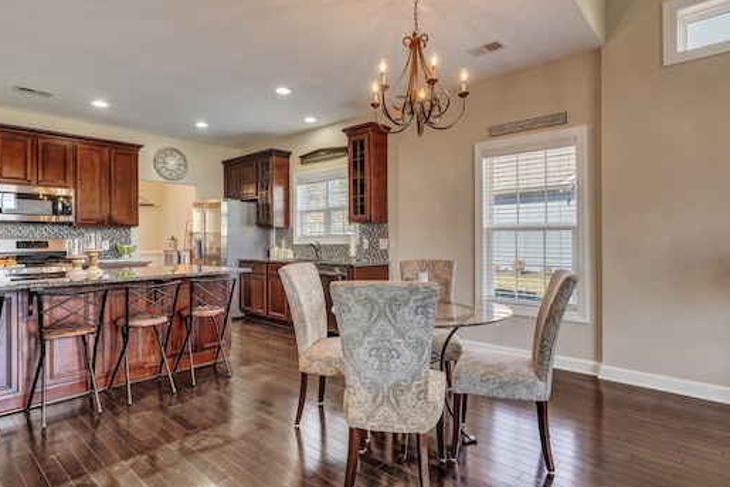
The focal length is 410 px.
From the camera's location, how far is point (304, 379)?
285 centimetres

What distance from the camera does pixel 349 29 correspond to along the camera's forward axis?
11.0 ft

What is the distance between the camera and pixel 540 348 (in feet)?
7.31

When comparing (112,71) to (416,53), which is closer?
(416,53)

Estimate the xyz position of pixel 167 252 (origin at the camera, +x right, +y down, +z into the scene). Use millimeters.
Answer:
(-3680, 157, 7750)

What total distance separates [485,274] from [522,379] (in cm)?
236

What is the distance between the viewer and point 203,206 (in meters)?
6.93

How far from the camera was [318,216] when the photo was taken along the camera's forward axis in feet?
21.5

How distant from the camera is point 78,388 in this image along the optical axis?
10.9 ft

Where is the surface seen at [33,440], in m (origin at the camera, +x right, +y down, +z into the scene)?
(-2.07, 1.23, 2.60)

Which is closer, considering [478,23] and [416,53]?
[416,53]

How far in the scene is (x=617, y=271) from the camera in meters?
3.65

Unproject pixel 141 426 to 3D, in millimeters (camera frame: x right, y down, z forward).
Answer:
(-1511, 1233, 2803)

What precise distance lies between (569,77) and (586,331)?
242cm

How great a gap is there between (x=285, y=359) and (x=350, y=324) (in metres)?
2.80

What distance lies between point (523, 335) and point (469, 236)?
1.19 meters

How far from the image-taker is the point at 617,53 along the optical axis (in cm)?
362

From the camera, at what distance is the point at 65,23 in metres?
3.24

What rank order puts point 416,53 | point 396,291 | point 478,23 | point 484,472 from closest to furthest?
point 396,291, point 484,472, point 416,53, point 478,23

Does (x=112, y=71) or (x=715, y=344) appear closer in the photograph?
(x=715, y=344)

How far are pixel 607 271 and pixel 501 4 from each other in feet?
7.92

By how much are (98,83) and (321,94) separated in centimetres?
241

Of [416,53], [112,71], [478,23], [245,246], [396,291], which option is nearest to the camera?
[396,291]
